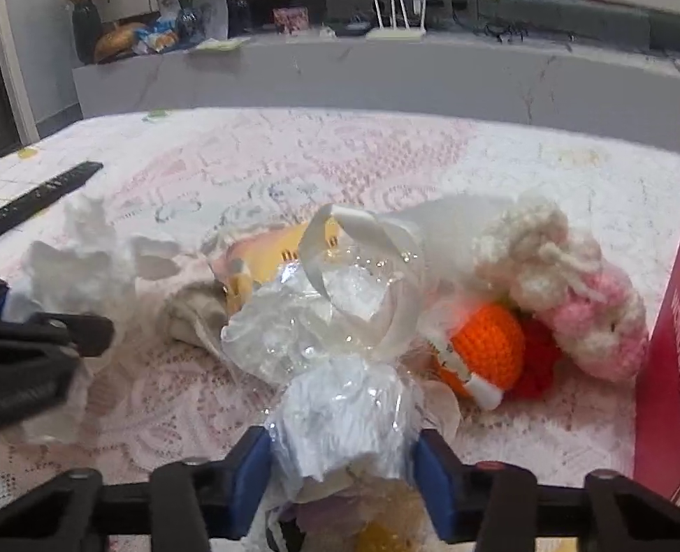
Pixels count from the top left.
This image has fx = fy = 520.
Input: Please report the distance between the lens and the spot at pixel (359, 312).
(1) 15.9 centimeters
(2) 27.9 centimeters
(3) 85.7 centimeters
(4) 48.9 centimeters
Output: (1)
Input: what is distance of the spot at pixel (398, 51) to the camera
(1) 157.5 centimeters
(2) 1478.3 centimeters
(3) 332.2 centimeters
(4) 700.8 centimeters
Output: (1)
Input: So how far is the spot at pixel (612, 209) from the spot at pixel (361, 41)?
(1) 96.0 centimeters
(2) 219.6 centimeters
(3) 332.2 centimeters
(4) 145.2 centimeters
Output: (4)
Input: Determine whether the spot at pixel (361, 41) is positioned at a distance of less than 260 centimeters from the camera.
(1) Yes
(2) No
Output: (1)
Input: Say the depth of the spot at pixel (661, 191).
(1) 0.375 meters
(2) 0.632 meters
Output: (1)
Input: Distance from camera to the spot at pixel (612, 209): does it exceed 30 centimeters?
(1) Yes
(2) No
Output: (1)
